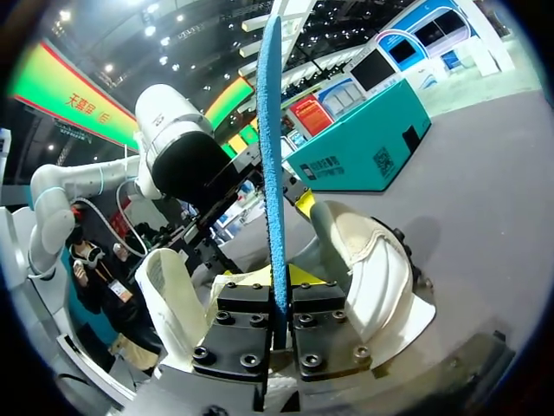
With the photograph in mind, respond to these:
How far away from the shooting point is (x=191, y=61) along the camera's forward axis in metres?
4.21

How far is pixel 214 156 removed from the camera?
159 mm

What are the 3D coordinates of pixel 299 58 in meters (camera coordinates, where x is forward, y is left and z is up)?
(6.434, -0.807, 6.296)

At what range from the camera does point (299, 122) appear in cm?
734.1

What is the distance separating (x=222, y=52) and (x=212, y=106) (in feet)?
7.54

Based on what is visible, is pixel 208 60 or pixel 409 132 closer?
pixel 409 132

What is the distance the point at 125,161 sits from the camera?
453mm

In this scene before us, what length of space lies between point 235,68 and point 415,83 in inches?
255.97

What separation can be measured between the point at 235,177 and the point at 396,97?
379 mm

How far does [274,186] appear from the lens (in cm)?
7.5

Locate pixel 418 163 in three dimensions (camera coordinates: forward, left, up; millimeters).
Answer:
(267, -256, 67)

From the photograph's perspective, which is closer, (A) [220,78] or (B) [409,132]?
(B) [409,132]

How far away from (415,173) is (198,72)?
22.905ft

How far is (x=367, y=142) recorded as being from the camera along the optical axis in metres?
0.28

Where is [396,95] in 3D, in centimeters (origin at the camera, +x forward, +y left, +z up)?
(29.6, -25.1, 22.6)

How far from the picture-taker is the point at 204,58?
441.1cm

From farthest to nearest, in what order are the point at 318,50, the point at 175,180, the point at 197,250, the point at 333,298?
the point at 318,50, the point at 197,250, the point at 175,180, the point at 333,298

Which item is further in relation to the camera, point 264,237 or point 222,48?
point 222,48

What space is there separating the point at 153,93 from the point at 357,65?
25.758 ft

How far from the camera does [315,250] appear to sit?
0.450ft

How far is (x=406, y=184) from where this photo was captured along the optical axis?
0.25 metres

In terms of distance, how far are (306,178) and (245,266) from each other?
1.053ft

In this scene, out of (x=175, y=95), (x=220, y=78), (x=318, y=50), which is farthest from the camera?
(x=318, y=50)
